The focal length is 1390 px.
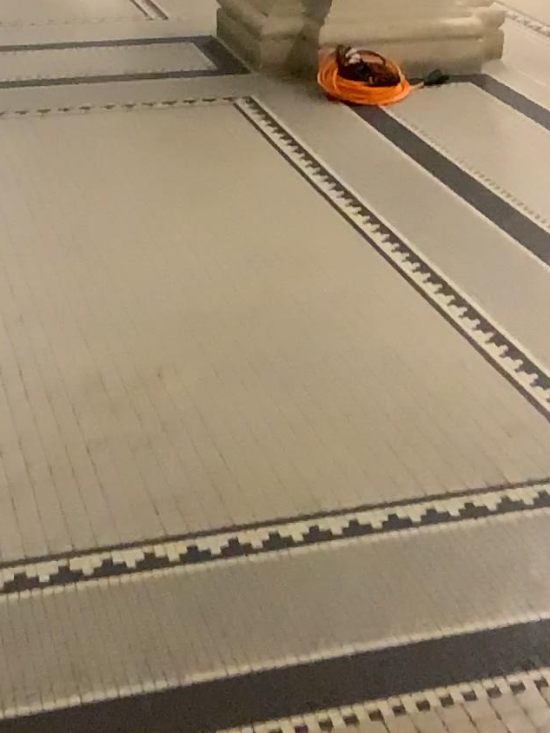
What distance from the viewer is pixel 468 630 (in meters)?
2.37

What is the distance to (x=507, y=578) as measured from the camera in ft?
8.28

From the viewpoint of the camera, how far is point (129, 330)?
345 cm

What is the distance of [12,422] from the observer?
9.89ft

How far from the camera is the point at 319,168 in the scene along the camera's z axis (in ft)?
15.2

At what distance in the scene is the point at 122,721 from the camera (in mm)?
2141

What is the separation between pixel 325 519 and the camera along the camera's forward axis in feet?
8.83

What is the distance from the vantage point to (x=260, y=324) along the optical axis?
349 cm

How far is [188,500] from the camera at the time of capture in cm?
275
